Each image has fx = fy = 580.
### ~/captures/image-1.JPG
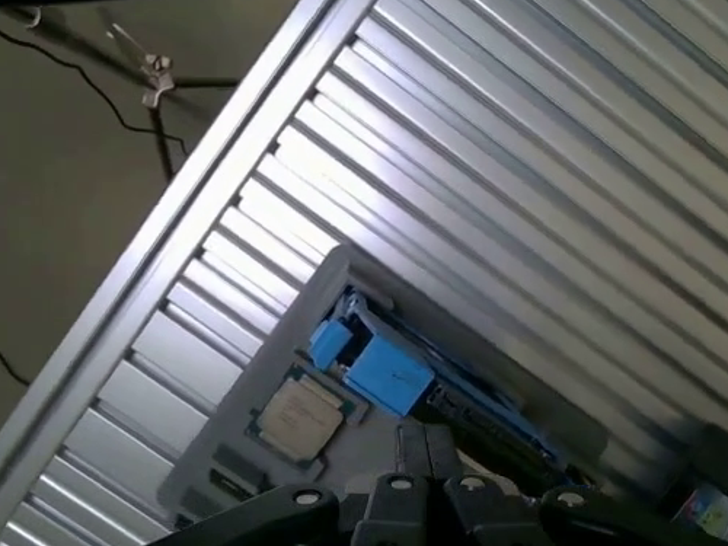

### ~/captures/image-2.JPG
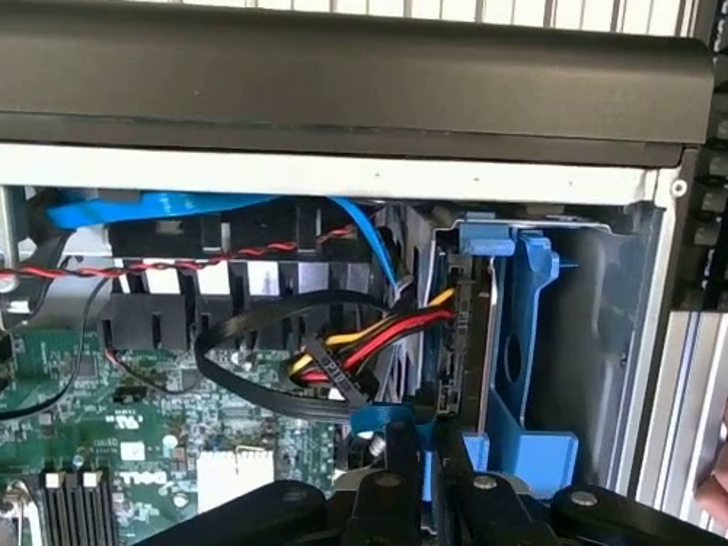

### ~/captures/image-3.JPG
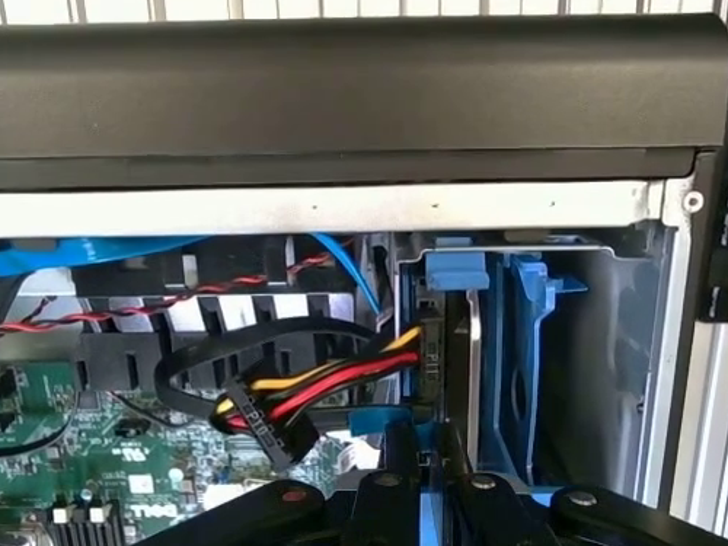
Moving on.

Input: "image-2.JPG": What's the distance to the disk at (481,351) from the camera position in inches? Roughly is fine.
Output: 8
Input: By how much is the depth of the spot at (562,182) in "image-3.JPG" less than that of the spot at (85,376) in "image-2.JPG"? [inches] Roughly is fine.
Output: 8
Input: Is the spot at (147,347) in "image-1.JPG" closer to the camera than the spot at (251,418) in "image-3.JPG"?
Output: no
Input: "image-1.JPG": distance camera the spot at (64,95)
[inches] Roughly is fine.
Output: 47
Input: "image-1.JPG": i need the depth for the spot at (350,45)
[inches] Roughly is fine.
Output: 14
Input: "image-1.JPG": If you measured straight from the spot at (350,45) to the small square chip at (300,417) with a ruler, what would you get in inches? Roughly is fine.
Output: 9
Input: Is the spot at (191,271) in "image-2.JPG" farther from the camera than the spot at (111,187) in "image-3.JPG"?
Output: yes
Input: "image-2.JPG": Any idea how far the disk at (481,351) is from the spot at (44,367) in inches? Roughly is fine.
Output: 10
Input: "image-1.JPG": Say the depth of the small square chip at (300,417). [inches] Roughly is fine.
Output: 14
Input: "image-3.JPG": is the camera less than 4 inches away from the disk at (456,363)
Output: no
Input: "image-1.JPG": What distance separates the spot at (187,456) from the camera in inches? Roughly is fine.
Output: 14
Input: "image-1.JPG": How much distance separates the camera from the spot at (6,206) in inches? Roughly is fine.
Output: 48
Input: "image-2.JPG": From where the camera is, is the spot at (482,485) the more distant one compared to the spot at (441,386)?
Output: no
